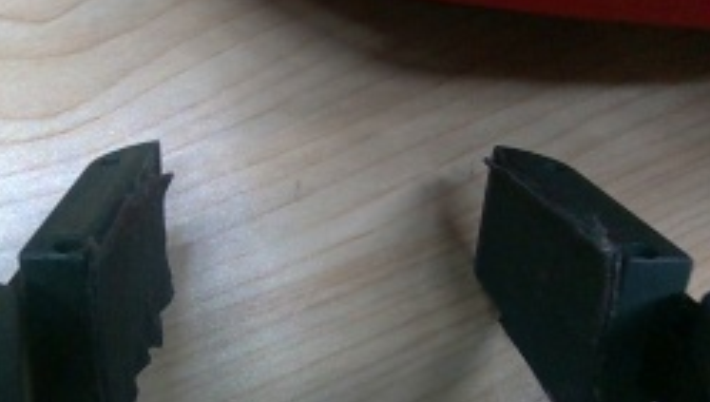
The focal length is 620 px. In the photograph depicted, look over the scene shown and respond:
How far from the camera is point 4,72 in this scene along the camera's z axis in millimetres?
115

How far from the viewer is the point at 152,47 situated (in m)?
0.123

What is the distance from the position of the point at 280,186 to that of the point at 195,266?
2.1 centimetres

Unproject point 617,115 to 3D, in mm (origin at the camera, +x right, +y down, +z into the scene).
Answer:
(52, -17, 131)

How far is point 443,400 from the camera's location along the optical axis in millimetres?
101

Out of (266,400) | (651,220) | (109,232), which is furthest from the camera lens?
(651,220)

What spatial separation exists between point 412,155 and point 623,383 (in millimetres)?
58

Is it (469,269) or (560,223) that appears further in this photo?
(469,269)

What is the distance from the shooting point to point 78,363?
6.4 cm

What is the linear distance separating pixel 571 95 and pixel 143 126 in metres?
0.086

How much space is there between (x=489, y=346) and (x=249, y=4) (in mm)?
84

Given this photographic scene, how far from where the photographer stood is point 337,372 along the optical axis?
101mm

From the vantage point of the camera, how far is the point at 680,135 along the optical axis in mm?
131

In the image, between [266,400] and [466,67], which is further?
[466,67]

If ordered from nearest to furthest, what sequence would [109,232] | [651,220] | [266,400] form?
[109,232], [266,400], [651,220]

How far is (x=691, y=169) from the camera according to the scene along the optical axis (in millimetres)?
127

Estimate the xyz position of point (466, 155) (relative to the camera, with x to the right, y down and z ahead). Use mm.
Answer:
(21, -9, 122)

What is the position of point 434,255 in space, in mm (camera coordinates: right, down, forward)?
(13, 9, 112)

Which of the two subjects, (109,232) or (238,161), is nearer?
(109,232)

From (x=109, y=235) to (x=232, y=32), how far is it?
0.237 ft

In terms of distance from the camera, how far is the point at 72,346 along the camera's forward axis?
0.064m

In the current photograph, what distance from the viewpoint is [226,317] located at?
0.102 metres

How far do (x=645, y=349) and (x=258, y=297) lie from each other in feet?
0.187
